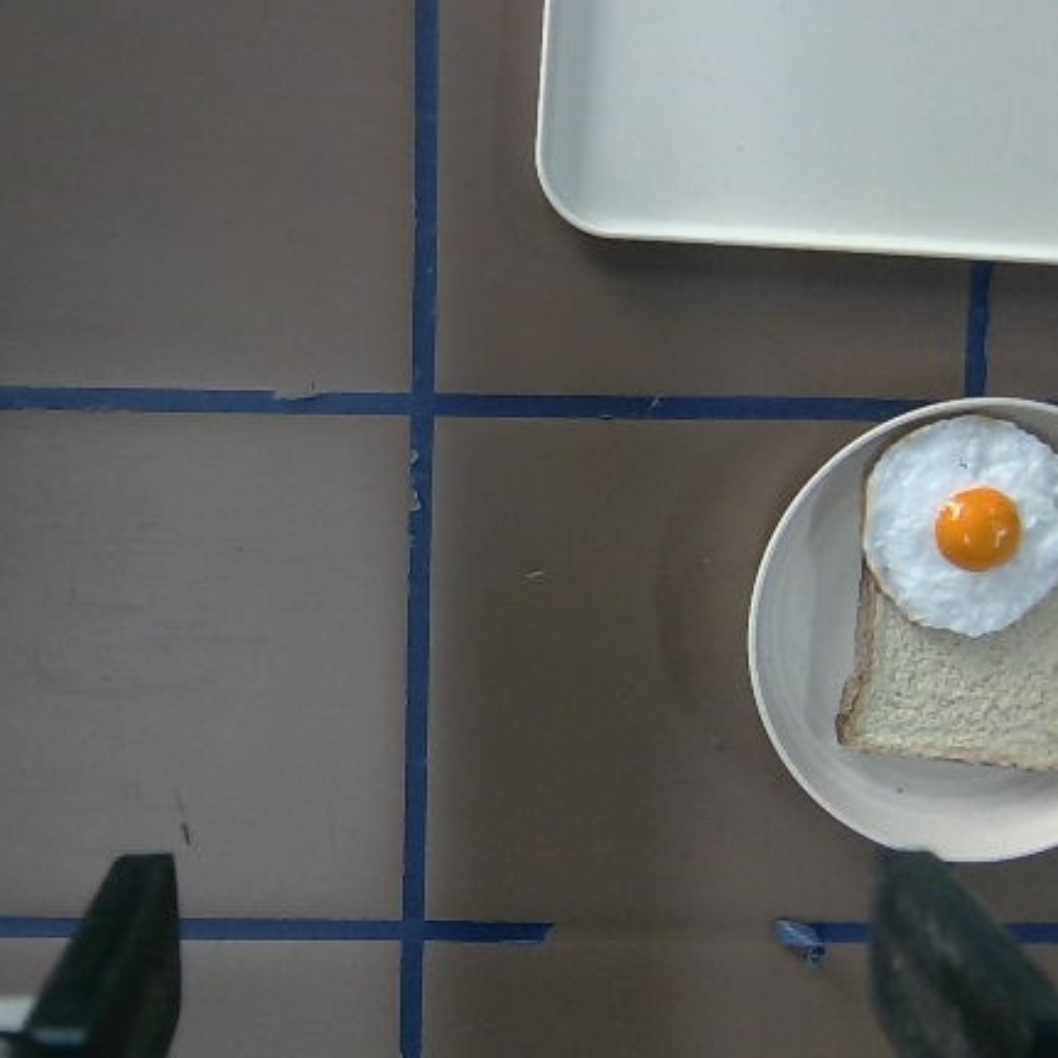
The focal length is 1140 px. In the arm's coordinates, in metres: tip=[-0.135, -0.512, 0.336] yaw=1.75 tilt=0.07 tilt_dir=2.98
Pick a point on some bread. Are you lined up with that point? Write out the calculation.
Bread: pixel (1012, 695)
Spot straight below the gripper: (444, 565)
Offset right in the picture ≈ 0.245 m
Offset up in the picture ≈ -0.062 m
Picture right, in the arm's axes = (cos(yaw), sin(yaw)) = (cos(1.75), sin(1.75)) = (-0.178, 0.984)
Picture up, in the arm's axes = (-sin(yaw), cos(yaw)) = (-0.984, -0.178)
Move = offset right * picture right + offset up * picture up = 0.245 * (-0.178, 0.984) + (-0.062) * (-0.984, -0.178) = (0.017, 0.252) m
New position = tip + move = (-0.135, -0.512) + (0.017, 0.252) = (-0.118, -0.260) m
Distance to move = sqrt(0.017^2 + 0.252^2) = 0.253 m
Lined up (within 0.02 m)? 0.253 >= 0.02, so no
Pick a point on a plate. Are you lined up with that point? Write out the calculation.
Plate: pixel (956, 811)
Spot straight below the gripper: (444, 565)
Offset right in the picture ≈ 0.225 m
Offset up in the picture ≈ -0.115 m
Picture right, in the arm's axes = (cos(yaw), sin(yaw)) = (cos(1.75), sin(1.75)) = (-0.178, 0.984)
Picture up, in the arm's axes = (-sin(yaw), cos(yaw)) = (-0.984, -0.178)
Move = offset right * picture right + offset up * picture up = 0.225 * (-0.178, 0.984) + (-0.115) * (-0.984, -0.178) = (0.073, 0.242) m
New position = tip + move = (-0.135, -0.512) + (0.073, 0.242) = (-0.062, -0.270) m
Distance to move = sqrt(0.073^2 + 0.242^2) = 0.253 m
Lined up (within 0.02 m)? 0.253 >= 0.02, so no
